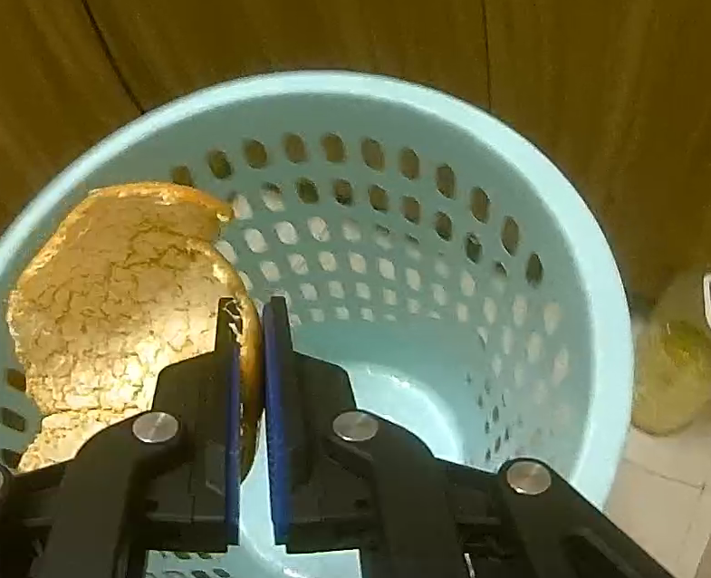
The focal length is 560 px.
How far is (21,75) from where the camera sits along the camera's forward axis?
0.59 metres

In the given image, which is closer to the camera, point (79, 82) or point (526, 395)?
point (526, 395)

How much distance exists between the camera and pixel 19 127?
61.8 centimetres

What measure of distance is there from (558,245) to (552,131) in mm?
431

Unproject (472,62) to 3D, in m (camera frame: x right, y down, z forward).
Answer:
(0.129, -0.230, 0.542)

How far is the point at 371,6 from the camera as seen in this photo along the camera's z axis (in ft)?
1.76

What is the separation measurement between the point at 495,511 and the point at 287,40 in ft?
2.21

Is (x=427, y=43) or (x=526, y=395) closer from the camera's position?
(x=526, y=395)

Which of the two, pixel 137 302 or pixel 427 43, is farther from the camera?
pixel 427 43

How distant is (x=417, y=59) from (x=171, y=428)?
577mm

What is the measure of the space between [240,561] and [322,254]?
215 millimetres

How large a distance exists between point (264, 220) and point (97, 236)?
201 mm

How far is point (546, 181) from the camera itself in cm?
19.5

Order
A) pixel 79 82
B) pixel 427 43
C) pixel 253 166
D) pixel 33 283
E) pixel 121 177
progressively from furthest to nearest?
pixel 79 82, pixel 427 43, pixel 253 166, pixel 121 177, pixel 33 283

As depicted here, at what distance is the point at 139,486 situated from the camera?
0.07 meters

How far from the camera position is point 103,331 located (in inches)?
4.49

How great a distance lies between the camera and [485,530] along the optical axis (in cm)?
7.4

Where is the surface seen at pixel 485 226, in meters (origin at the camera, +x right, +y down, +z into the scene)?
(0.058, -0.026, 0.241)

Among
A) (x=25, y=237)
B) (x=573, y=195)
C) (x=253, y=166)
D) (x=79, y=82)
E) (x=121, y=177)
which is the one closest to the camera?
(x=573, y=195)

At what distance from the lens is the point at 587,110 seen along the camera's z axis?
0.52 metres

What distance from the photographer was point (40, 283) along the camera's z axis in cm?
11.3

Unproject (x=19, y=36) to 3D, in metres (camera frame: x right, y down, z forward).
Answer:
(-0.420, -0.310, 0.557)

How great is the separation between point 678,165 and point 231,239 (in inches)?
18.46
